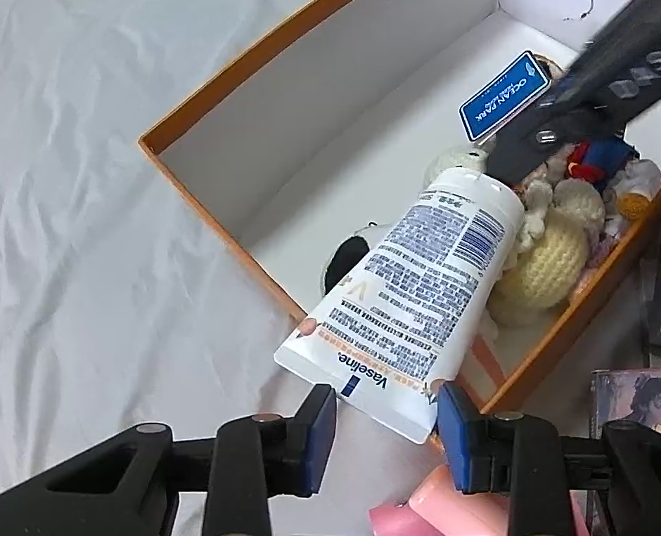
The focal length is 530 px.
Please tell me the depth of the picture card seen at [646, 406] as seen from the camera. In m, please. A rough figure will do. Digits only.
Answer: 0.22
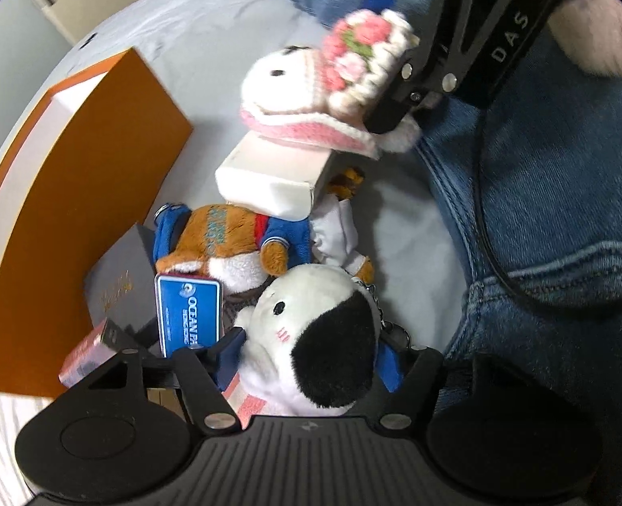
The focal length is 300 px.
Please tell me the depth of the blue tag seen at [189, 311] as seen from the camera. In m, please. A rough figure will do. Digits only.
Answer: 0.16
